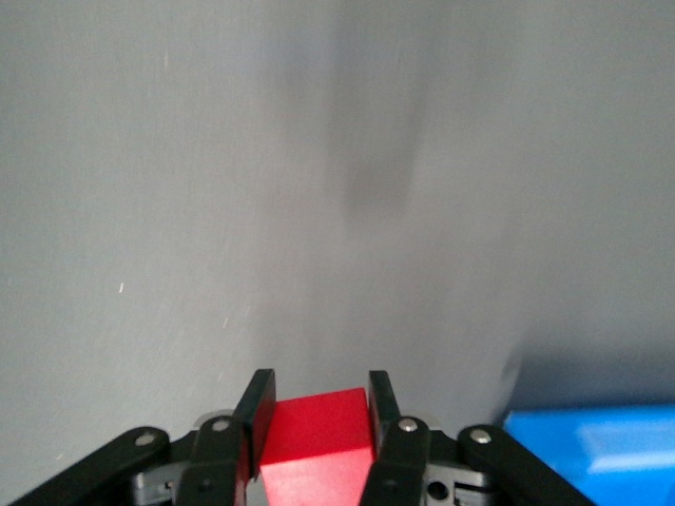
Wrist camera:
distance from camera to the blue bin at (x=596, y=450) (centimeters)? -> 27.5
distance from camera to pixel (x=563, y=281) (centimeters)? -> 29.8
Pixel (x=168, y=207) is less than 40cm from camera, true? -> yes
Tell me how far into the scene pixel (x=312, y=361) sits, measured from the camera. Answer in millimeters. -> 288
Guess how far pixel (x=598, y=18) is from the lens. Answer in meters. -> 0.241
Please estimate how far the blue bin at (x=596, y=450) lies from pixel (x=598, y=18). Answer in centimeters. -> 27.8
